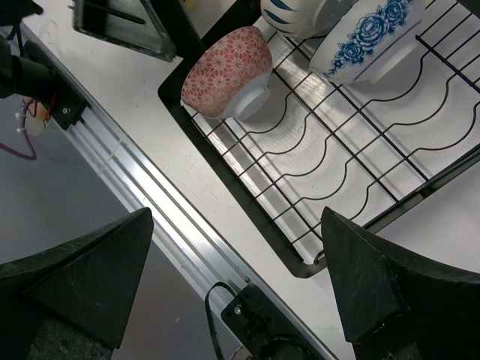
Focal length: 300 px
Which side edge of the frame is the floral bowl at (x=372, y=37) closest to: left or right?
right

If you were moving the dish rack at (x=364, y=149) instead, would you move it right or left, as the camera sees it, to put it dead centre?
left

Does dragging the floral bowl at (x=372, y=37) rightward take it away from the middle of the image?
yes

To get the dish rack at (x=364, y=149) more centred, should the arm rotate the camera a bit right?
yes

